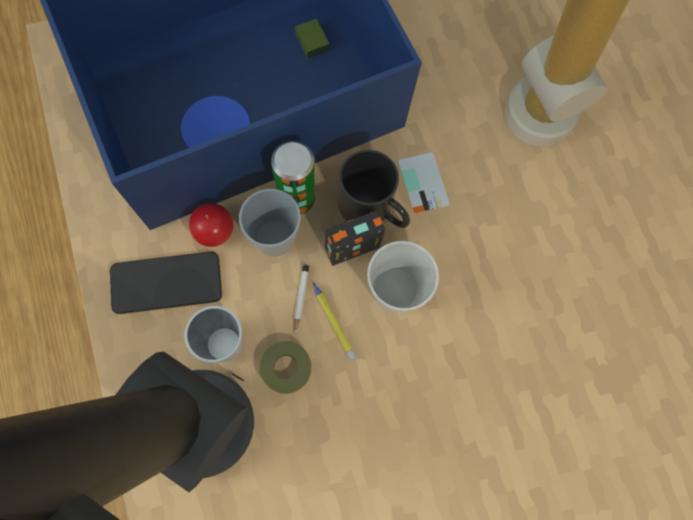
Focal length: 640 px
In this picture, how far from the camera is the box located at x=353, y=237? roughly 81.4 centimeters
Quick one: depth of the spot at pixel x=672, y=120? roughly 97.4 centimeters
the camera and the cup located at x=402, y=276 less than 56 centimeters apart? no
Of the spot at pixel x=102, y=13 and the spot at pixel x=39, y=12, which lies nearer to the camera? the spot at pixel x=102, y=13
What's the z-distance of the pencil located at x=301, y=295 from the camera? roughly 87.0 centimeters
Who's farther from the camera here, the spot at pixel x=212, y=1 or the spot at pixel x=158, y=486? the spot at pixel x=212, y=1
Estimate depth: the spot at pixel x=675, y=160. roughly 95.6 centimeters
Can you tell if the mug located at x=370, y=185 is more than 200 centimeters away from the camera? no
